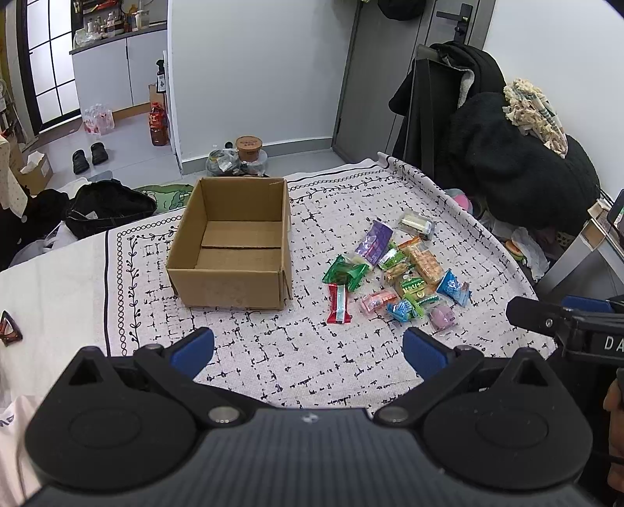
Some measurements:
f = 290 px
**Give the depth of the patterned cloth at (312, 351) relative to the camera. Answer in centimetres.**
37.5 centimetres

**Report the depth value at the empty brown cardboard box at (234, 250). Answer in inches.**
19.2 inches

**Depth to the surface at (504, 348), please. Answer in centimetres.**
38.2 centimetres

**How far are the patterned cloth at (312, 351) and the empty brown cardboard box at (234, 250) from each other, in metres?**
0.223 metres

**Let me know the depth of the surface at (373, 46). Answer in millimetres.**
1137 millimetres

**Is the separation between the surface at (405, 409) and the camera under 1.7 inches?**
no

